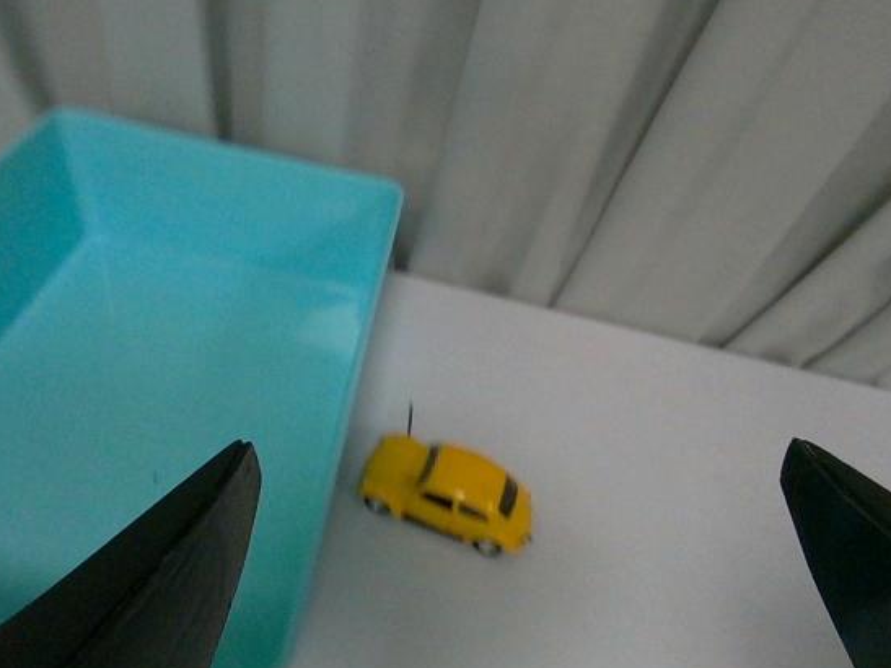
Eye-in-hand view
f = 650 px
the beetle toy at pixel (448, 497) along-axis offset from the jaw tips (metres):
0.186
sideways and up-down gripper shift to the beetle toy at pixel (448, 497) (metres; positive means right and down):
-0.011, 0.205
required lateral move for the turquoise bin at pixel (145, 399):
left
